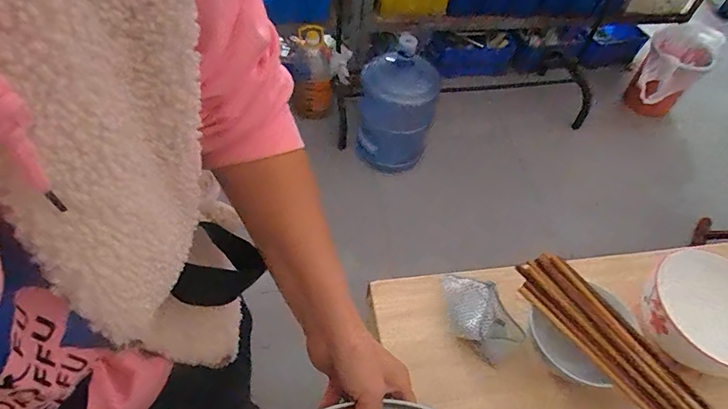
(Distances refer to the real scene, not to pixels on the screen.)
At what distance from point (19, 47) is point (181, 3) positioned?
61mm

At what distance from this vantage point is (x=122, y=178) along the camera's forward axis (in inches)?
7.29

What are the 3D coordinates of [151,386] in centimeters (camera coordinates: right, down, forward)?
(-16.7, 14.3, 35.1)

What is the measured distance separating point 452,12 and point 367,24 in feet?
1.277

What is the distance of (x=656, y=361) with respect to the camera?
466mm

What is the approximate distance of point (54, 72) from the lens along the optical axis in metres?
0.148

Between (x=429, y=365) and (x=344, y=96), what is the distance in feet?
4.168

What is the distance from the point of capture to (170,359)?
37.2 centimetres

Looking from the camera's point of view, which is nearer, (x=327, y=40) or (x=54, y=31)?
(x=54, y=31)

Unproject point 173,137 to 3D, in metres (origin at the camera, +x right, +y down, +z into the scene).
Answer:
(-0.096, -0.034, 0.225)

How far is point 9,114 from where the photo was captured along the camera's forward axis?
128 mm

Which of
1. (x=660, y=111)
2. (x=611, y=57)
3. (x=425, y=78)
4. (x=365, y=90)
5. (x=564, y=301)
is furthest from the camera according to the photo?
(x=611, y=57)

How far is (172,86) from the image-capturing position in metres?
0.202

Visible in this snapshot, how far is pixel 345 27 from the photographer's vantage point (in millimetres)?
1625

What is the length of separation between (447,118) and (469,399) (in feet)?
4.914

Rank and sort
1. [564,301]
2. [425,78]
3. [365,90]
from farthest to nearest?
[365,90]
[425,78]
[564,301]

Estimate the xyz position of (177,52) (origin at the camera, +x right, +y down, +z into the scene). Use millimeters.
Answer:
(-79, -65, 190)

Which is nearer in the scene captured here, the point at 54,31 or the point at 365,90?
the point at 54,31

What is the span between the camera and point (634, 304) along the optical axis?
565mm

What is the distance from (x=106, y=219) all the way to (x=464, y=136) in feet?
6.079

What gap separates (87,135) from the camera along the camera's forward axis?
163mm

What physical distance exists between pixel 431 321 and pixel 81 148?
45.4 centimetres
